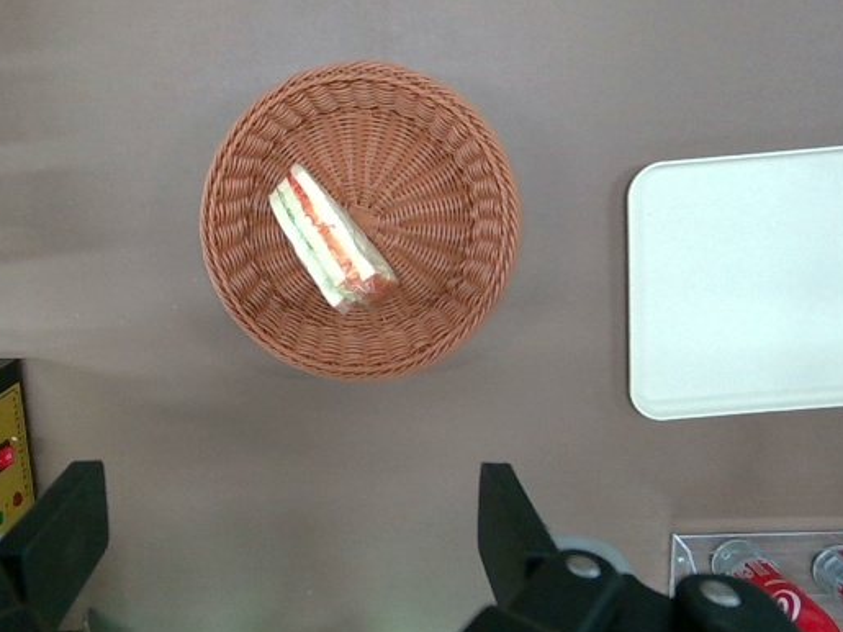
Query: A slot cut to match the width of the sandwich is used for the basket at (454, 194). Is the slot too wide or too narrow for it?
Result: too narrow
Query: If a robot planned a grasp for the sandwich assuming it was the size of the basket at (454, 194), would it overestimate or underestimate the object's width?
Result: overestimate
